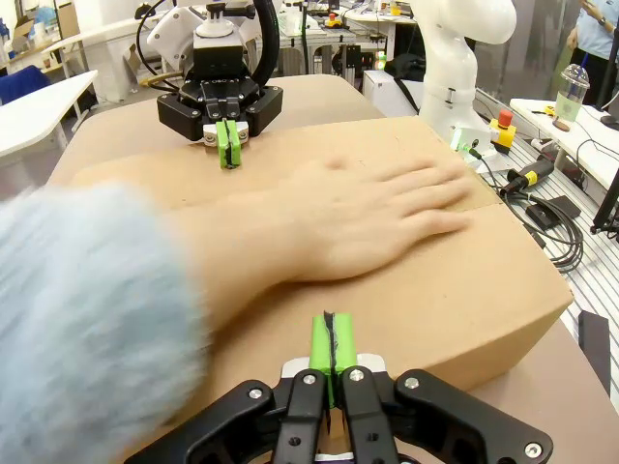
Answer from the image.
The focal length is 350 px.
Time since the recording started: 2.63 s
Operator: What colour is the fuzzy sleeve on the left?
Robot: The fuzzy sleeve is light blue.
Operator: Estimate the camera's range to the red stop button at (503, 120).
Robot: 74.9 centimetres
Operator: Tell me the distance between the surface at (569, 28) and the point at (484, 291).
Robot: 308.8 centimetres
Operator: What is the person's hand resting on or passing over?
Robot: The hand is on top of the cardboard box.
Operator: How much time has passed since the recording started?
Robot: 2.63 s have passed since the recording started.
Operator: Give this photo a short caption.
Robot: Workspace with two robot grippers
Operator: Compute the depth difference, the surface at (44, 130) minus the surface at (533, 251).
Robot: 47.5 centimetres
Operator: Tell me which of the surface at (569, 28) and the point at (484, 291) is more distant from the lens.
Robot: the surface at (569, 28)
